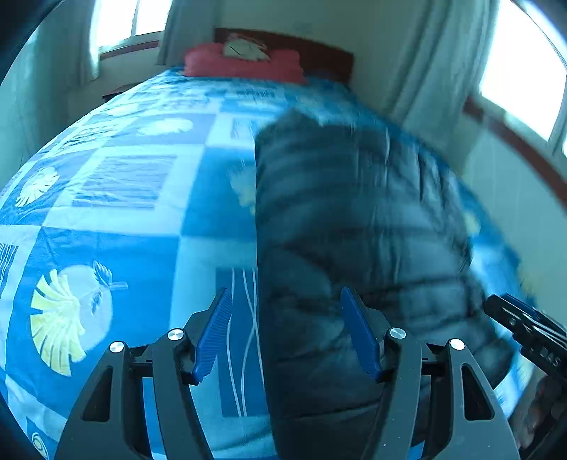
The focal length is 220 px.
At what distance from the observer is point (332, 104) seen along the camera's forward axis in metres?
0.856

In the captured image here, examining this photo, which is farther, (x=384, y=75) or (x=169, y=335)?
(x=384, y=75)

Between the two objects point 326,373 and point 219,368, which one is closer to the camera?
point 326,373

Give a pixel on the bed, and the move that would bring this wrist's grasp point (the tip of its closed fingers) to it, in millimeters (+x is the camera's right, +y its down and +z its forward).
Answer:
[106,212], offset (-231, -66, 78)

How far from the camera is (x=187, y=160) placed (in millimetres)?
314

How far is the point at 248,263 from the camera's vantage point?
0.217m

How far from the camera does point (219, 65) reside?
97.5cm

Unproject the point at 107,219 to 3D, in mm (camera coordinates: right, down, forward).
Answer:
(-222, -22, 203)

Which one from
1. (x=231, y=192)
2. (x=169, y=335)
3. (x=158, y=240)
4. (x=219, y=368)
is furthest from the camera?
(x=231, y=192)

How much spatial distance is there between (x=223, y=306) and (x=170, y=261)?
13.0cm

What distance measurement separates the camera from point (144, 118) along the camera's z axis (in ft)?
1.392

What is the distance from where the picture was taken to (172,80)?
2.735ft

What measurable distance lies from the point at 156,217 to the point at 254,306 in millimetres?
157

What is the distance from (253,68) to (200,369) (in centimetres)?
147.5

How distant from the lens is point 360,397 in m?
0.100

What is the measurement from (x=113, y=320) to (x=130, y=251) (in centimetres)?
7.9

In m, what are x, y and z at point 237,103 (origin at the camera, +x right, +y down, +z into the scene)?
(-0.154, -0.422, 0.585)

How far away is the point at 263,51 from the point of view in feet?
3.418
